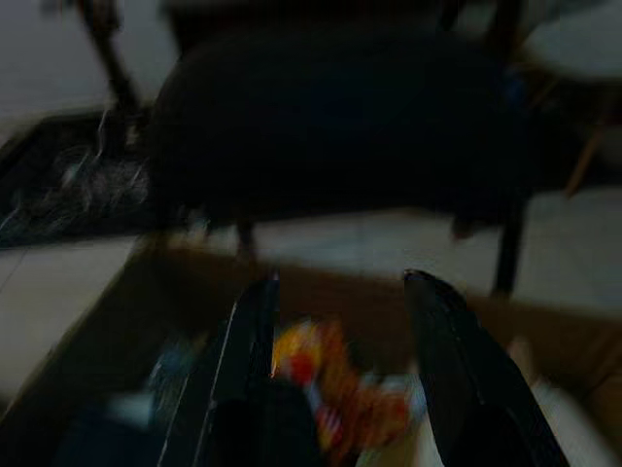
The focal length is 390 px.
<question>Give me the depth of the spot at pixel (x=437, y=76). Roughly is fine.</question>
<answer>37cm from the camera.</answer>
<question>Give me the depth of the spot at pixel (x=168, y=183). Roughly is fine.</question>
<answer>46cm from the camera.</answer>
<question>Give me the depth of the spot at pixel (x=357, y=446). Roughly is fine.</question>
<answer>31cm from the camera.</answer>
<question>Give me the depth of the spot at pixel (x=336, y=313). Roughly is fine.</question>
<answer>39cm from the camera.</answer>
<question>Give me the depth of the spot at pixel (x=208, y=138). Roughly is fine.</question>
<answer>44cm from the camera.</answer>
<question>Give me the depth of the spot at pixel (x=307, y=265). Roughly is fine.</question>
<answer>37cm from the camera.</answer>
